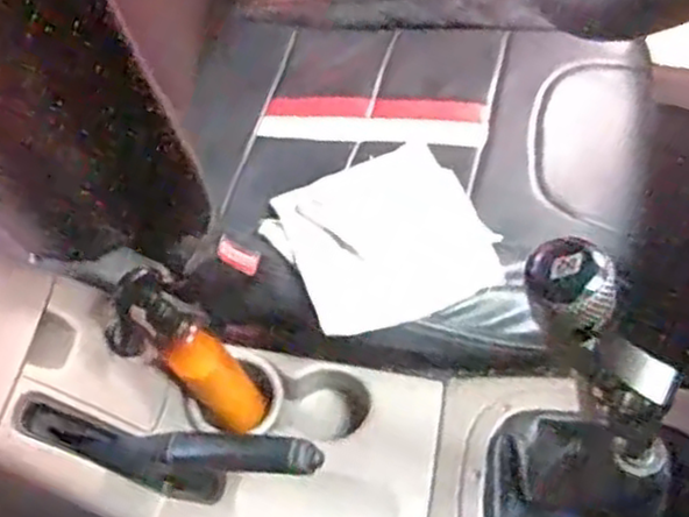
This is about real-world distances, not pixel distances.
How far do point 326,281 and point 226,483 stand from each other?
0.206 meters

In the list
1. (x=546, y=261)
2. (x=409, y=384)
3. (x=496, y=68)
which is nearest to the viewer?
(x=546, y=261)

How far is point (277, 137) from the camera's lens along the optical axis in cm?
93.0

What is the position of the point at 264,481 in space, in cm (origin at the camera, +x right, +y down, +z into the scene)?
(-7.3, 20.4, 75.9)

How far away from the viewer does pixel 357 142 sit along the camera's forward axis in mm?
898

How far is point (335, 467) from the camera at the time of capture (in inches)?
30.32

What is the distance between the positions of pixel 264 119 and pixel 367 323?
316mm

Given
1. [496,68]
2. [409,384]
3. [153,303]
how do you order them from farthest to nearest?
[496,68] > [409,384] > [153,303]

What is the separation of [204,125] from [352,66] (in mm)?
244

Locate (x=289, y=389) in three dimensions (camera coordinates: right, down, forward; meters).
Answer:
(-0.054, 0.127, 0.808)

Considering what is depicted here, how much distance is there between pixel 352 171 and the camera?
863mm

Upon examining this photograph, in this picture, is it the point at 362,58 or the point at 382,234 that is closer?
the point at 382,234

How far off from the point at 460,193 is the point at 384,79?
7.83 inches

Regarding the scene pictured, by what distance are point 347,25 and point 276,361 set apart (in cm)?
42.1

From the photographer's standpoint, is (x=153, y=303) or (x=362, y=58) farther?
(x=362, y=58)

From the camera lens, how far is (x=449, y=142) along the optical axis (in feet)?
2.808

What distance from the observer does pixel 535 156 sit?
2.762 ft

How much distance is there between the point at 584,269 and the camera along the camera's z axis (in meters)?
0.400

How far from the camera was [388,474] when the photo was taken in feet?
2.478

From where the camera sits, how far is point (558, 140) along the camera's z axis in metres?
0.854

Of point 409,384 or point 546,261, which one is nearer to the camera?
point 546,261

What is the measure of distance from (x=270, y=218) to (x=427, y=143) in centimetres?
17.6

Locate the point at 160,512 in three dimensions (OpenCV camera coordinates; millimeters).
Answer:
(-163, 224, 723)
